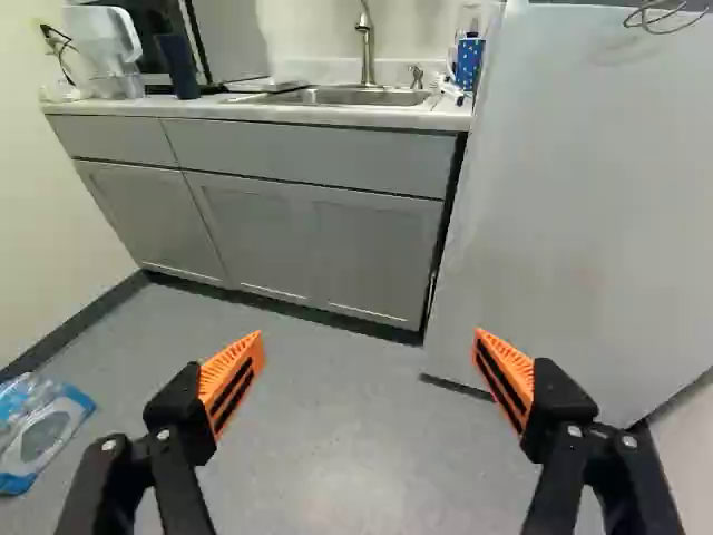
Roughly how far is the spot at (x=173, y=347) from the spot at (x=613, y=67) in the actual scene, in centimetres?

140.4

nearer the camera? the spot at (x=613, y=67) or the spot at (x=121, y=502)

spot at (x=121, y=502)

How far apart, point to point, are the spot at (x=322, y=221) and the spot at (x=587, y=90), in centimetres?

65.6

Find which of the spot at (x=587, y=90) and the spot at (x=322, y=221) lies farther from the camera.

spot at (x=322, y=221)

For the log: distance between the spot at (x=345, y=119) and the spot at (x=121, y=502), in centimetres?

72.2

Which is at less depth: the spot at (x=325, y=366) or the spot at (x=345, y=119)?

spot at (x=345, y=119)

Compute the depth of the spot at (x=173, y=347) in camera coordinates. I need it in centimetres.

101.1

